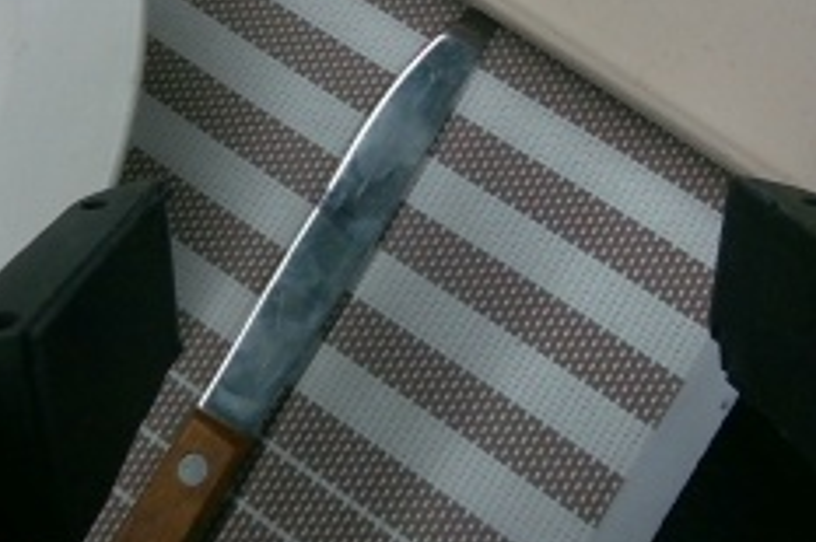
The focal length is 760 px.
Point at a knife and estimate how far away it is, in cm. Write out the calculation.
Pixel: (334, 274)
Opposite edges: (269, 290), (328, 327)
Apparent size = √((328 − 269)² + (327 − 290)²) = 70 px
Physical size ≈ 1.5 cm
Depth = focal length × physical size ÷ apparent size = 760 × 1.5 ÷ 70 = 16.3 cm
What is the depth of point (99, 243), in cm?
8.0
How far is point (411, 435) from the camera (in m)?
0.15
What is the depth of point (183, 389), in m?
0.16
